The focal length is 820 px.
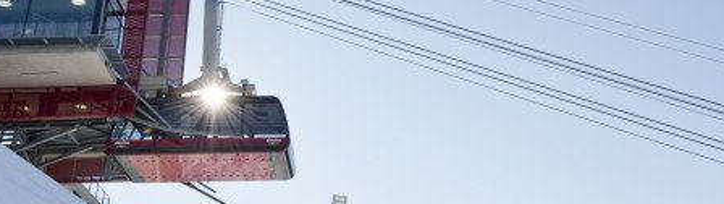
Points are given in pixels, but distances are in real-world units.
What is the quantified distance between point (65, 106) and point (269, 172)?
357 inches

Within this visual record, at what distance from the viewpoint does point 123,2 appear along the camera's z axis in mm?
32354

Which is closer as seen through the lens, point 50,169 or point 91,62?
point 91,62

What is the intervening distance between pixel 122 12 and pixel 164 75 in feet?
13.6

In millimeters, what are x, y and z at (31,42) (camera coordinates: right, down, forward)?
(-11987, -2106, 29104)

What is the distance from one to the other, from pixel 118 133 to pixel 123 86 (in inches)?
151

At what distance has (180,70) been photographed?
3785 centimetres

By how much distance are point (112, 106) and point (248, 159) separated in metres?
6.30

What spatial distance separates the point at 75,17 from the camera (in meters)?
30.4

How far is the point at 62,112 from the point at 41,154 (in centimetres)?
532

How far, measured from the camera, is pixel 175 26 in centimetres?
3824

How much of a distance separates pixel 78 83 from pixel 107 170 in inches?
354

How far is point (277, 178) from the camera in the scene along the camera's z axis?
120 ft

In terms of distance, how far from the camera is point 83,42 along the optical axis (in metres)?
29.0

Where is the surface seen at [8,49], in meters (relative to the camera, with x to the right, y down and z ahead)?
(-12.75, -1.87, 28.99)

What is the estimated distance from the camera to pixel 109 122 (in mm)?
33178

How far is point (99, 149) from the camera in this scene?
35.7m

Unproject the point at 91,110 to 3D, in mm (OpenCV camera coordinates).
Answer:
(-10589, 334, 31446)

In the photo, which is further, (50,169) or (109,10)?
(50,169)

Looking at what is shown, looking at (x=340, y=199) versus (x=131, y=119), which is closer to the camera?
(x=131, y=119)

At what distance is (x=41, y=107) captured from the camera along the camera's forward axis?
3140cm
